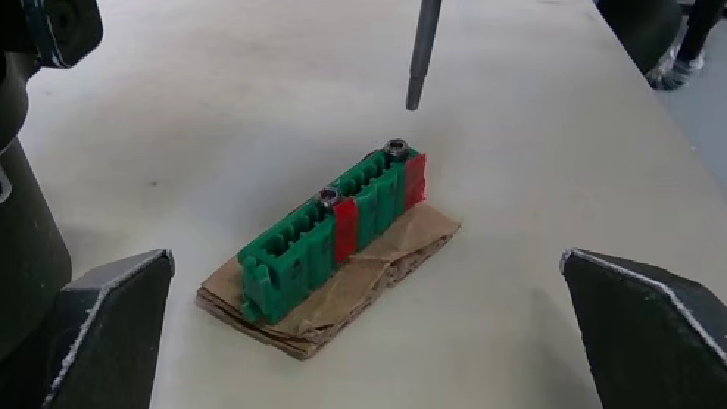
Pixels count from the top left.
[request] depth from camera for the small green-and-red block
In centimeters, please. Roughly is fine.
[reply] 10 centimeters
